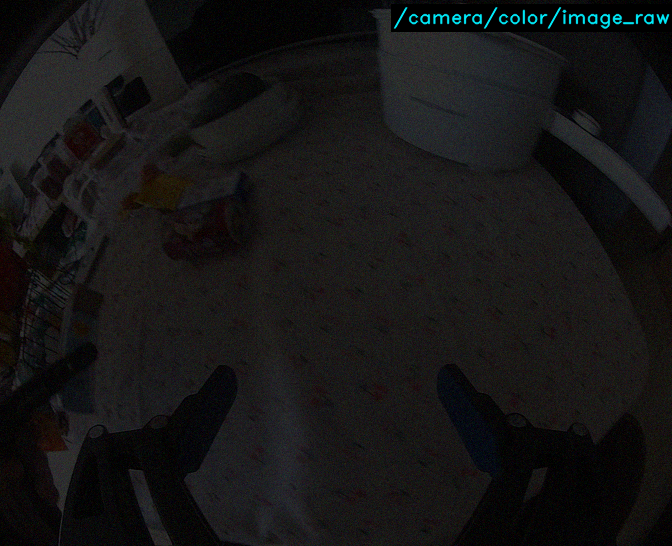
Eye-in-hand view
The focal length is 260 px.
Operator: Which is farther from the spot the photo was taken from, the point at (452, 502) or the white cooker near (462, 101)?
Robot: The white cooker near (462, 101), it's more distant.
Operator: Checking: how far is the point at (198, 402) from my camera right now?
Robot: Close to 77 millimeters.
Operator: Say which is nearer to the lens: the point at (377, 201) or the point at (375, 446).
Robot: That's the point at (375, 446).
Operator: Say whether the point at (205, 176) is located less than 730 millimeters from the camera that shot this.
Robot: Yep
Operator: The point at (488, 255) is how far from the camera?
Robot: Somewhere near 197 millimeters.
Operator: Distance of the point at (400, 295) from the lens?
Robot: It's 191 millimeters away.
